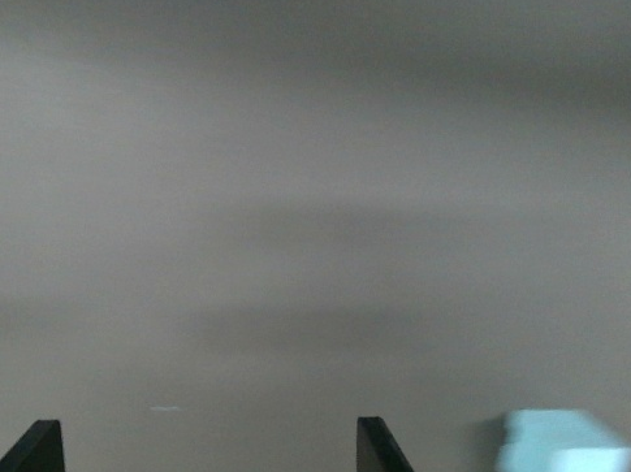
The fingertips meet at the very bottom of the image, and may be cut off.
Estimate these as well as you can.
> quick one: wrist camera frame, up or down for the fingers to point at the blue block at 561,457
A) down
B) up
A
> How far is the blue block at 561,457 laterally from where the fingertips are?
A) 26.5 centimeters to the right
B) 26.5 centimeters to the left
A
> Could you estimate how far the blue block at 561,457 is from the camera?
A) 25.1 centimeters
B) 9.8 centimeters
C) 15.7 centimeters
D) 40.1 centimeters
D
